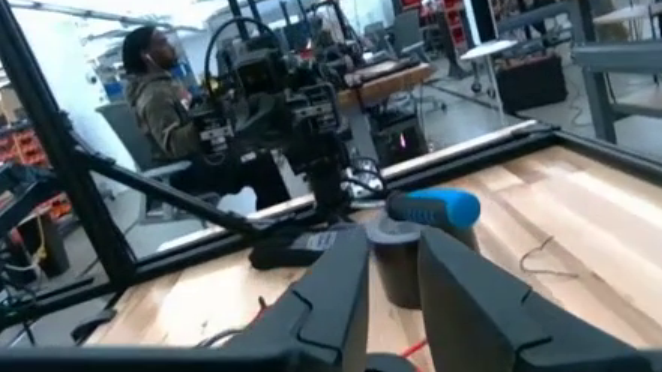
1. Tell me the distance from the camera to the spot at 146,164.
2.74 metres
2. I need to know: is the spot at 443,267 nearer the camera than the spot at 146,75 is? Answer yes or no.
yes
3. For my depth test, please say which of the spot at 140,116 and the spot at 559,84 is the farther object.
the spot at 559,84
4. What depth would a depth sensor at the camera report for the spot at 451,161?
0.81 metres
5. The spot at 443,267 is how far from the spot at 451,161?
0.75 metres
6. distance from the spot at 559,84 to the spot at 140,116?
3.21 metres
